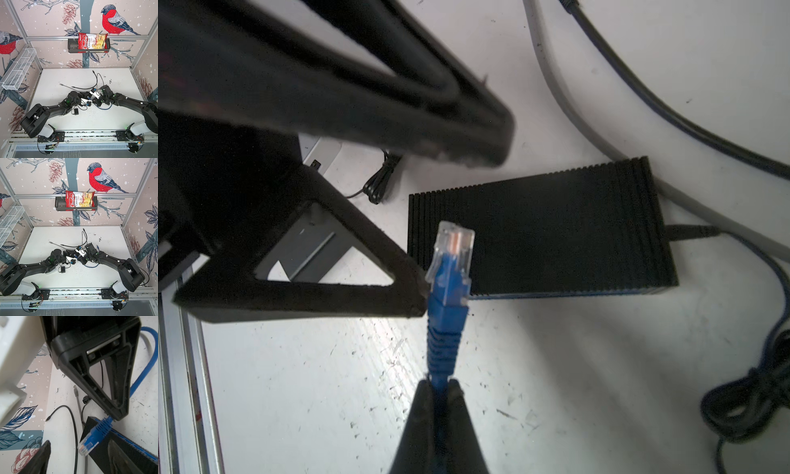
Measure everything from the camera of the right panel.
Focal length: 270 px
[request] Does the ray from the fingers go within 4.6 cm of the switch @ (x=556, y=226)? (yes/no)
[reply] No.
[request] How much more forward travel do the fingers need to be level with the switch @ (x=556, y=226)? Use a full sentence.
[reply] In the gripper's forward direction, the gap from the tips to the switch @ (x=556, y=226) measures 7.5 cm.
